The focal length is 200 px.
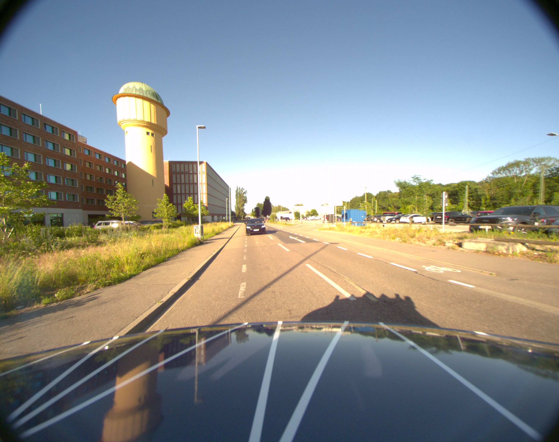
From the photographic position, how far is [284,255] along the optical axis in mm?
9037

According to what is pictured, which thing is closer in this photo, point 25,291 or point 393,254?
point 25,291

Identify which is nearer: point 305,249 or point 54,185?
point 305,249

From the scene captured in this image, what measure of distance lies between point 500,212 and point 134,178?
2519 inches

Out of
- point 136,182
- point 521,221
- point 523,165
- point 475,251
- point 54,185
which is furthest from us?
point 523,165

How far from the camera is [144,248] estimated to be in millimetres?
8441

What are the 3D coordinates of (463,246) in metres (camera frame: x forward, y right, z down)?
(8.55, 7.95, 1.02)

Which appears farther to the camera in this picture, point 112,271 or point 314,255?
point 314,255

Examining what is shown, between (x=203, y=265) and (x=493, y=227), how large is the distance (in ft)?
45.4

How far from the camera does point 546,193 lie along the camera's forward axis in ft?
237

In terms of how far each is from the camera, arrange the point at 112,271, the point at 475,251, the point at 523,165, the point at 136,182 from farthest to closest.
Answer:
the point at 523,165 > the point at 136,182 > the point at 475,251 > the point at 112,271

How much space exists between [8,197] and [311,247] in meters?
16.5

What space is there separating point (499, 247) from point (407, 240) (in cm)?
396

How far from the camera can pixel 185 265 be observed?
7459 millimetres

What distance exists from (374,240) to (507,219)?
625 centimetres

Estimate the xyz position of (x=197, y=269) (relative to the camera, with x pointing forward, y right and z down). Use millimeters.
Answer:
(6921, -2923, 1611)

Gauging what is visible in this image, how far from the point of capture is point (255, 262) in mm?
7878

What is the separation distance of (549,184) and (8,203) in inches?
5050

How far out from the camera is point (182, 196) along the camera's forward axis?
6549 cm

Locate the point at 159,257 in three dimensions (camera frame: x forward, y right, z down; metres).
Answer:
(8.08, -4.98, 1.41)

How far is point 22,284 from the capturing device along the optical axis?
3.75 metres

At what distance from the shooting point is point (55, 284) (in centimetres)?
505

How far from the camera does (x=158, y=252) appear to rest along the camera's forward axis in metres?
9.26
